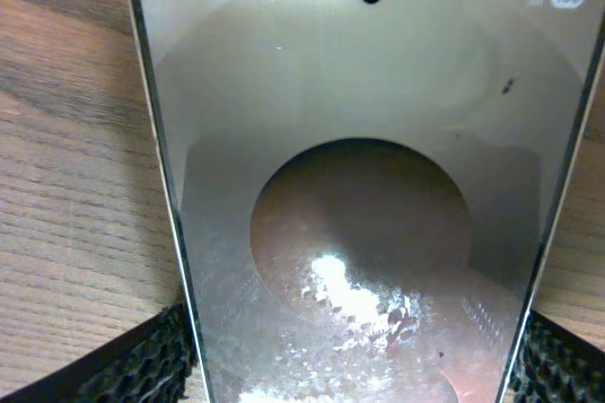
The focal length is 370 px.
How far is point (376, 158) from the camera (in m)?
0.07
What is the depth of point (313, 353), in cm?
8.9
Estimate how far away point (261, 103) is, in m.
0.06
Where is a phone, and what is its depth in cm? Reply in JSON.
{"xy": [368, 119], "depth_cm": 6.5}
